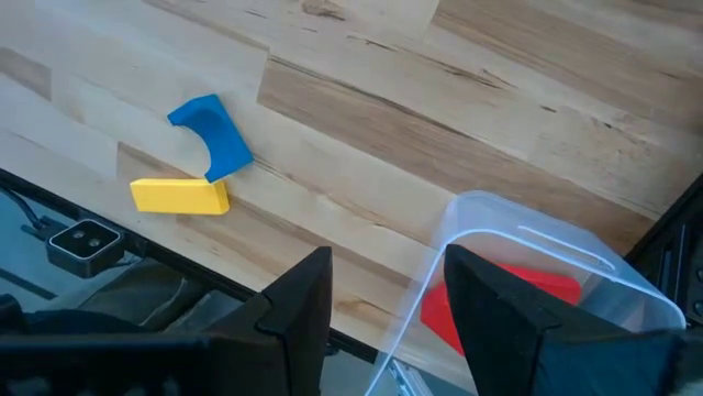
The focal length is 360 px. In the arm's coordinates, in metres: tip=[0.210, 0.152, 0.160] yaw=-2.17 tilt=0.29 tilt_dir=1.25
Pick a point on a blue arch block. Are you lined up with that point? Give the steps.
Blue arch block: at (201, 114)
Where the gripper would land: (436, 128)
Error right in the picture ≈ -0.175 m
Error up in the picture ≈ 0.006 m
Picture right, in the arm's axes = (cos(yaw), sin(yaw)) = (cos(-2.17), sin(-2.17)) = (-0.564, -0.826)
Picture up, in the arm's axes = (-sin(yaw), cos(yaw)) = (0.826, -0.564)
Move = error right · picture right + error up · picture up = -0.175 · (-0.564, -0.826) + 0.006 · (0.826, -0.564) = (0.104, 0.141) m
Target = tip + move = (0.210, 0.152) + (0.104, 0.141) = (0.314, 0.293) m
Distance to move = √(0.104² + 0.141²) = 0.175 m
Lined up (within 0.02 m)? 0.175 ≥ 0.02, so no
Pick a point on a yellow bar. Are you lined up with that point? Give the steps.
Yellow bar: at (165, 196)
Where the gripper would land: (436, 128)
Error right in the picture ≈ -0.232 m
Error up in the picture ≈ -0.071 m
Picture right, in the arm's axes = (cos(yaw), sin(yaw)) = (cos(-2.17), sin(-2.17)) = (-0.564, -0.826)
Picture up, in the arm's axes = (-sin(yaw), cos(yaw)) = (0.826, -0.564)
Move = error right · picture right + error up · picture up = -0.232 · (-0.564, -0.826) + (-0.071) · (0.826, -0.564) = (0.072, 0.232) m
Target = tip + move = (0.210, 0.152) + (0.072, 0.232) = (0.282, 0.384) m
Distance to move = √(0.072² + 0.232²) = 0.243 m
Lined up (within 0.02 m)? 0.243 ≥ 0.02, so no
